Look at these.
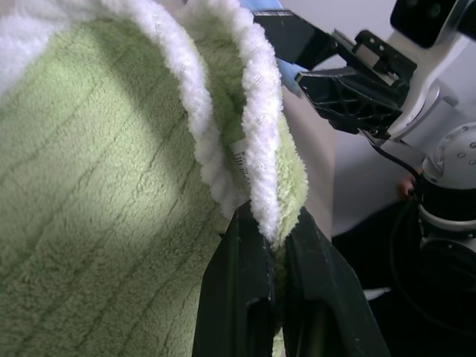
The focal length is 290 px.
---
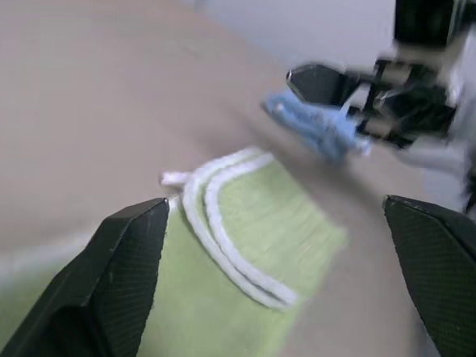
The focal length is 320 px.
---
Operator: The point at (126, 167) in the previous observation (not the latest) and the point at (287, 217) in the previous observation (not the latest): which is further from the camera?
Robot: the point at (126, 167) in the previous observation (not the latest)
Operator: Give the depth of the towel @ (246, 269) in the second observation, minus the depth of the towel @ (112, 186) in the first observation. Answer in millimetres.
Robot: 130 mm
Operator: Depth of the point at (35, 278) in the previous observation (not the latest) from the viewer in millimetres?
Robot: 70 mm
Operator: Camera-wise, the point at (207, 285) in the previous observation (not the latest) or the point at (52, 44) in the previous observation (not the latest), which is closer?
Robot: the point at (207, 285) in the previous observation (not the latest)
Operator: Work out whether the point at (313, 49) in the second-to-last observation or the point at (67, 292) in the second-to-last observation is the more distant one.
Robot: the point at (313, 49) in the second-to-last observation
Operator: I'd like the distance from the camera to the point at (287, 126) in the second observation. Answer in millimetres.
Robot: 489 mm
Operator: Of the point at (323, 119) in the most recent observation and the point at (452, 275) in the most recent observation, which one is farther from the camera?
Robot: the point at (323, 119) in the most recent observation
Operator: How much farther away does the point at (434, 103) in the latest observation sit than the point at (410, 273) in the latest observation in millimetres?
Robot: 120 mm
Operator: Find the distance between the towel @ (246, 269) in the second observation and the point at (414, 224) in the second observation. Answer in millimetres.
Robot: 148 mm
